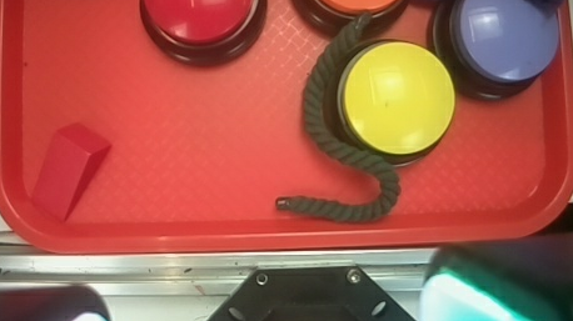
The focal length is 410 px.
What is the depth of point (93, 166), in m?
0.278
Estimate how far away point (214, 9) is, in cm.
25.8
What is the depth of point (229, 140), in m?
0.289
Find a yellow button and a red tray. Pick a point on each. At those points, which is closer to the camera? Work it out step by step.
Yellow button: pixel (397, 93), depth ≈ 25.7 cm
Red tray: pixel (210, 143), depth ≈ 28.9 cm
Comparison: 25.7 < 28.9
Answer: yellow button
